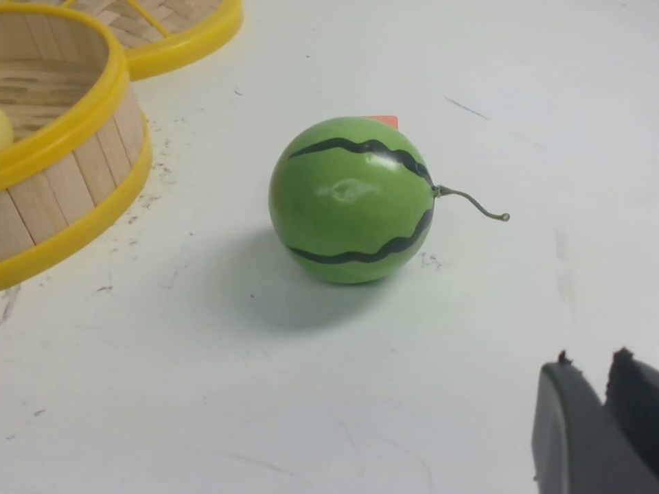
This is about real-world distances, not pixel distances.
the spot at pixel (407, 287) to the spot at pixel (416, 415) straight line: 7 centimeters
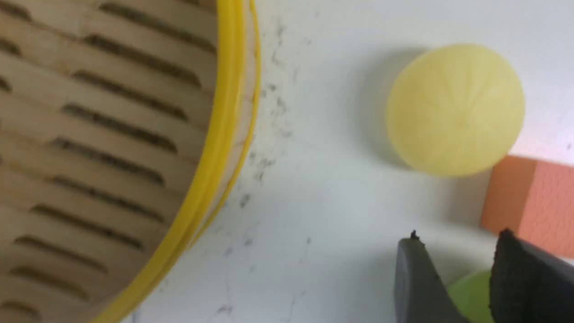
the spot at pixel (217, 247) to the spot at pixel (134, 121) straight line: 7 centimeters
